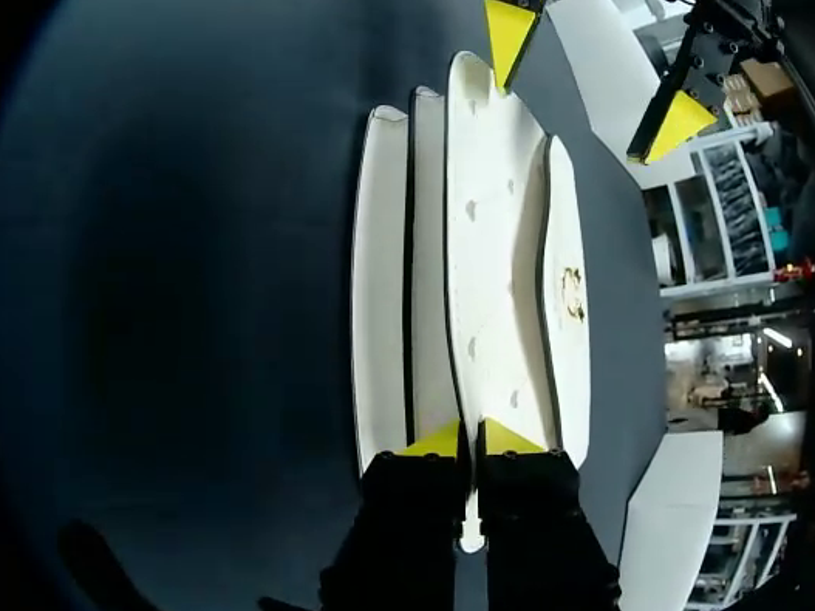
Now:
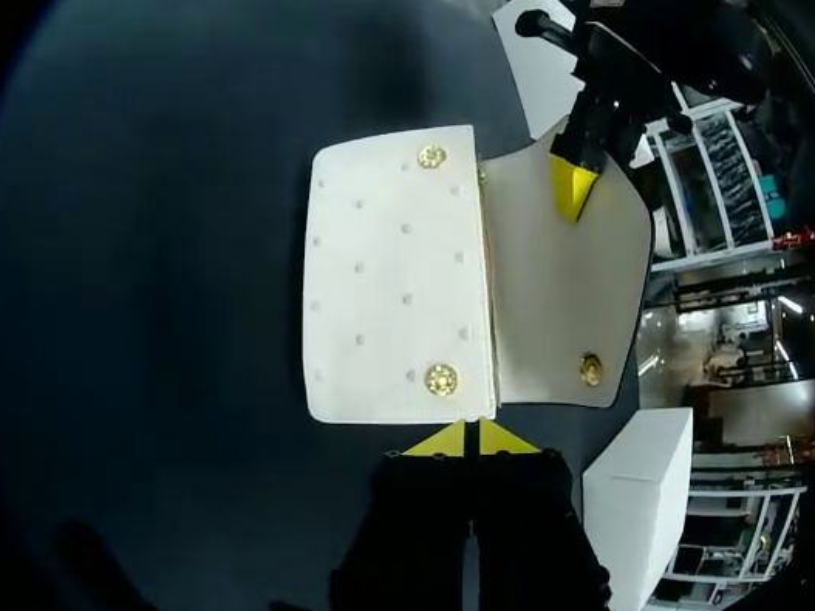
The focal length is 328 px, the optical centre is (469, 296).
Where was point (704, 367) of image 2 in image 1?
[688, 397]
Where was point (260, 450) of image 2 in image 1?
[272, 509]
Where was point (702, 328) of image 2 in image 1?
[687, 359]
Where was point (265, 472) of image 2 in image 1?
[280, 545]
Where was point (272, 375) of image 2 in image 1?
[304, 371]
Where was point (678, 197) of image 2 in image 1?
[681, 225]
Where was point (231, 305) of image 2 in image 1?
[241, 229]
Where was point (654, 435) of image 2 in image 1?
[691, 459]
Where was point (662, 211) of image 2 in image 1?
[664, 238]
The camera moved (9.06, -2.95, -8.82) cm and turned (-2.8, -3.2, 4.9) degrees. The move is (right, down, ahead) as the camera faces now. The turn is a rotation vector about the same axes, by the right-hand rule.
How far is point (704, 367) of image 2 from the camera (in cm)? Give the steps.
Match in image 1: (688, 397)
Lens distortion: too large to triangulate
Estimated depth ≈ 326.0 cm
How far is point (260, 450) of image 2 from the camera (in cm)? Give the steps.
Match in image 1: (272, 509)
Lens distortion: too large to triangulate
Estimated depth ≈ 18.6 cm
